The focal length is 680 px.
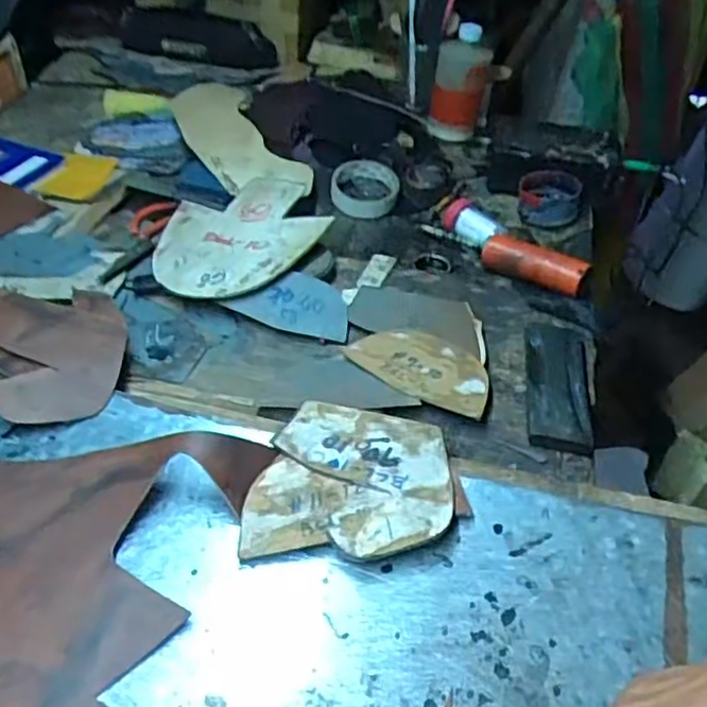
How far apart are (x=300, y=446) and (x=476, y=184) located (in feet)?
1.74

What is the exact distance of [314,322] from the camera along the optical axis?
0.67 metres

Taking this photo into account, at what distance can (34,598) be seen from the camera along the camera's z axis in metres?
0.44

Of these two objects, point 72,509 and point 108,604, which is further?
point 72,509

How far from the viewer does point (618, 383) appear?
5.320 feet

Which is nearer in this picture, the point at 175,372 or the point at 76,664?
the point at 76,664

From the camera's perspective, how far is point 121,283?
27.60 inches

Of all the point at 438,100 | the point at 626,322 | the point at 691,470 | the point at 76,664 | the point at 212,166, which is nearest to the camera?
the point at 76,664

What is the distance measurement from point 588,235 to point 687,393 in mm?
938

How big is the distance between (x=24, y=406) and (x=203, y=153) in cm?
44.4

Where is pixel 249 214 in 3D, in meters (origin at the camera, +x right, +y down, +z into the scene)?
(-0.116, -0.155, 0.764)

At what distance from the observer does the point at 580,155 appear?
87.1 cm

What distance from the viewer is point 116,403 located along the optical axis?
1.839 feet

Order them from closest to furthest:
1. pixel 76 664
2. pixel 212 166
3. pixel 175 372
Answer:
pixel 76 664
pixel 175 372
pixel 212 166

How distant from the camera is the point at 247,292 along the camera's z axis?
67.5 cm

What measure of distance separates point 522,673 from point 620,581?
9.3 centimetres

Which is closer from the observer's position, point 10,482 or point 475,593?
point 475,593

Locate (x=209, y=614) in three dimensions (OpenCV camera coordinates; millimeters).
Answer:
(-92, 167, 436)

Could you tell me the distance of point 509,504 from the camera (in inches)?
19.33

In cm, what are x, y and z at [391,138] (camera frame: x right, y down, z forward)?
(5.2, -29.9, 94.9)

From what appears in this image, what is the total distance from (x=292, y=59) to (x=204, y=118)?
29.2cm

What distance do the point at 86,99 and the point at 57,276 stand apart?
1.510 ft

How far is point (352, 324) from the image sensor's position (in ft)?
2.19
